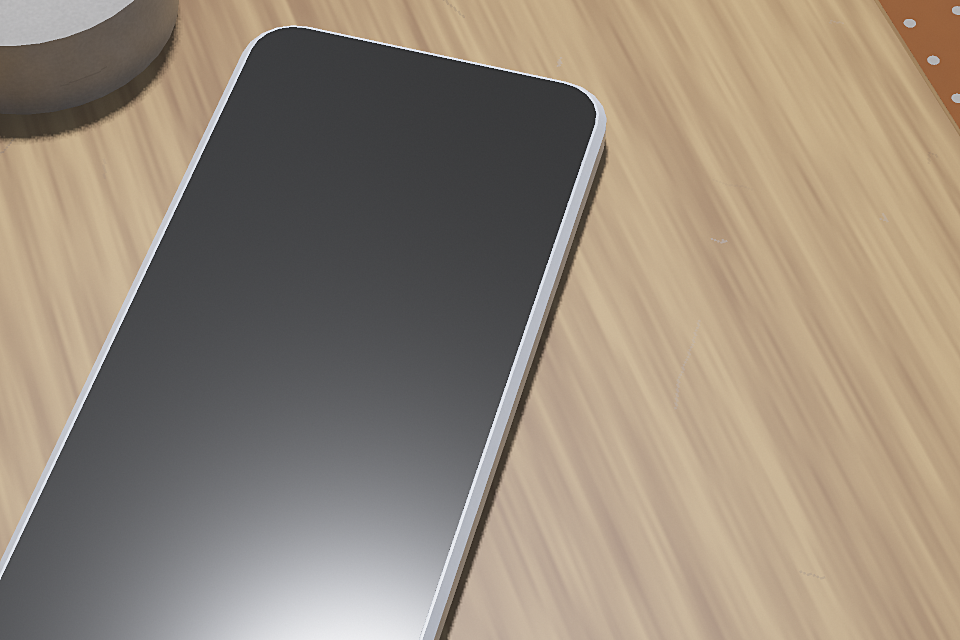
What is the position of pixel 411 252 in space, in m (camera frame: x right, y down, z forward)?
(-0.012, -0.012, 0.411)

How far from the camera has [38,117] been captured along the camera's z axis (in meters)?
0.441

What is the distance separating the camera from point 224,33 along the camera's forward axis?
1.490 ft

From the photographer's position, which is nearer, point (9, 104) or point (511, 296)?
point (511, 296)

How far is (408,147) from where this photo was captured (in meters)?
0.426

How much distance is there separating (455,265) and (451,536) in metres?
0.056

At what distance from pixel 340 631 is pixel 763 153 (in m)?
0.132

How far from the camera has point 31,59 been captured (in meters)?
0.429

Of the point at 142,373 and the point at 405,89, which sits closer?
the point at 142,373

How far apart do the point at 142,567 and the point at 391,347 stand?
59 millimetres

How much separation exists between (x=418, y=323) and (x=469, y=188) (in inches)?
1.26

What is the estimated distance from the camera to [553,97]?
1.421ft

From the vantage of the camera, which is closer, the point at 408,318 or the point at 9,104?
the point at 408,318

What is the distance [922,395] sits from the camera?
0.403 m

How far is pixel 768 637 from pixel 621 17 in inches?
5.56

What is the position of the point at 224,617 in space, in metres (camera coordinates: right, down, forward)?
(-0.041, 0.048, 0.366)

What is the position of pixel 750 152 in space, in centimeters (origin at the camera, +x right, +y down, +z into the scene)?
(5.2, -3.2, 43.6)

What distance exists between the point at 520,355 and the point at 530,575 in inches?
1.58

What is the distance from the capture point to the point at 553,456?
39.5 centimetres

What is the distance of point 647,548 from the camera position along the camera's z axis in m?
0.384

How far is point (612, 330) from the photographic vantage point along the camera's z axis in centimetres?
41.1
